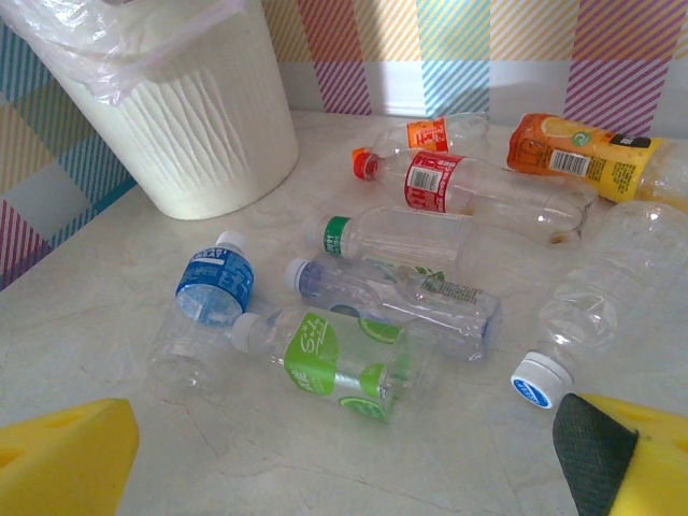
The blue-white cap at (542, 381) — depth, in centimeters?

It's about 26.3 centimeters away.

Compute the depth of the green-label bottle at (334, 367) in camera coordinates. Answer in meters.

0.281 meters or so.

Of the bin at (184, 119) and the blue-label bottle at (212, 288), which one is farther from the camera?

Farther: the bin

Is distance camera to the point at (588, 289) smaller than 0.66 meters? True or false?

True.

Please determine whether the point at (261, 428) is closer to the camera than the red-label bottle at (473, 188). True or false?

True.

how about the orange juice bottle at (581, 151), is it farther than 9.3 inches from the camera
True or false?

True.

